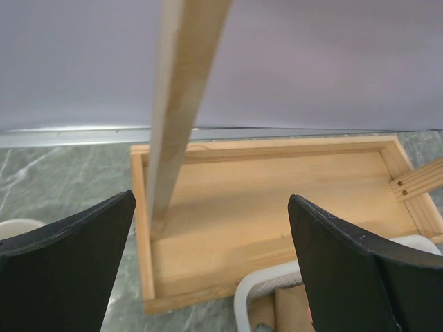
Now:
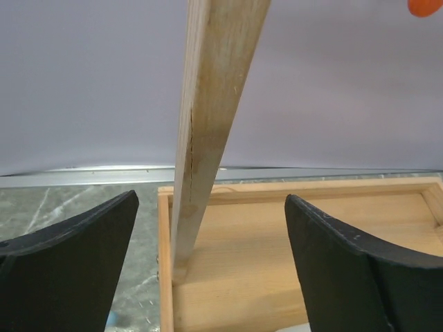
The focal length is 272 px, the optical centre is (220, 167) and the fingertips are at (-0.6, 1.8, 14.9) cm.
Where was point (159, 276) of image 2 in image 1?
[136, 233]
